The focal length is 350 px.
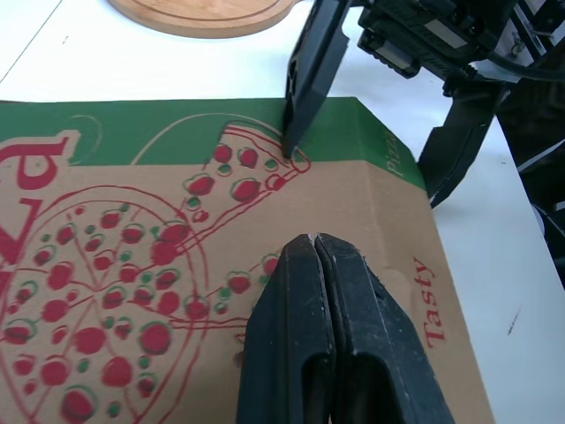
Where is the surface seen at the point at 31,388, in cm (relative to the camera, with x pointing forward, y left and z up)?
(9.7, 7.1, -5.0)

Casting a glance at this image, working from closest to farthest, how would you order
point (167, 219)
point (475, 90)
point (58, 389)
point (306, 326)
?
point (306, 326) < point (58, 389) < point (167, 219) < point (475, 90)

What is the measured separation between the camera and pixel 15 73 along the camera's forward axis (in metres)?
0.266

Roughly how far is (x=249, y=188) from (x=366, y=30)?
9.9 cm

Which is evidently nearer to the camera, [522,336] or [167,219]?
[167,219]

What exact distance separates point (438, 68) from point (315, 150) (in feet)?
0.249

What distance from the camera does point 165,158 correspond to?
137mm

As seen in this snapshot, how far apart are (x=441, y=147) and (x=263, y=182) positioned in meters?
0.092

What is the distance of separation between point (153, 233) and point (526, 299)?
0.224m

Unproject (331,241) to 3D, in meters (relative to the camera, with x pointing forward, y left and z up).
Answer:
(0.084, -0.012, -0.007)

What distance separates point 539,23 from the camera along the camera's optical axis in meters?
0.133

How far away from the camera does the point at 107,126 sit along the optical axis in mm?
146

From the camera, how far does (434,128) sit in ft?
0.572

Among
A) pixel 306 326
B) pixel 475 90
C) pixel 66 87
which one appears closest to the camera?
pixel 306 326

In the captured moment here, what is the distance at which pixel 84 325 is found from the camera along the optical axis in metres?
0.106

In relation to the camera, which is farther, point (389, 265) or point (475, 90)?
point (475, 90)

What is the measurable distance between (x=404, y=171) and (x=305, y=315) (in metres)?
0.114

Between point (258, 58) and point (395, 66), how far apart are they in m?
0.162

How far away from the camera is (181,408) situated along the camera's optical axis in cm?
9.2

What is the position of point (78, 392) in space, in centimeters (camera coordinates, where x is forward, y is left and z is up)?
(9.5, 5.7, -5.0)

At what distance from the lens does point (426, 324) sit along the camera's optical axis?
111mm

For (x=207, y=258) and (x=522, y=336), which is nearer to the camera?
(x=207, y=258)

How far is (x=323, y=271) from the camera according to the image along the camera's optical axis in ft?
0.247
